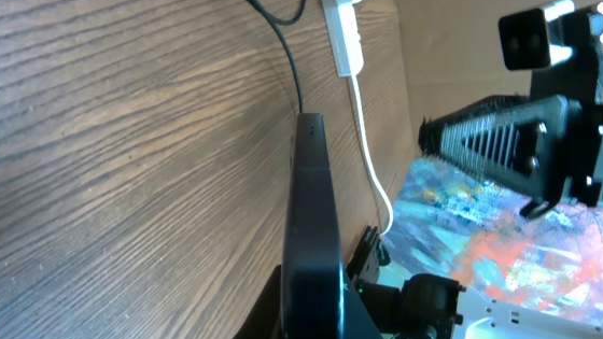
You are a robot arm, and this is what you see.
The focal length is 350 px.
depth of the spot at 500,267
A: 103.0 cm
B: 48.9 cm
C: 217.0 cm
D: 23.2 cm
A
How far does the spot at 340,172 lie from the point of view of this shot?
A: 54.7 cm
B: 31.0 cm
C: 10.0 cm
D: 17.6 cm
A
what depth is the spot at 269,44 at
A: 38.3 cm
B: 77.9 cm
A
Depth order question: does the spot at 28,301 come after the spot at 360,313 going away from the camera?
A: No
B: Yes
B
Out of the spot at 149,96 and the spot at 442,106, which one is the farther away?
A: the spot at 149,96
B: the spot at 442,106
B
Please compute the straight-line distance between the spot at 340,172 and the spot at 28,301.
A: 41.3 cm
B: 61.3 cm
A
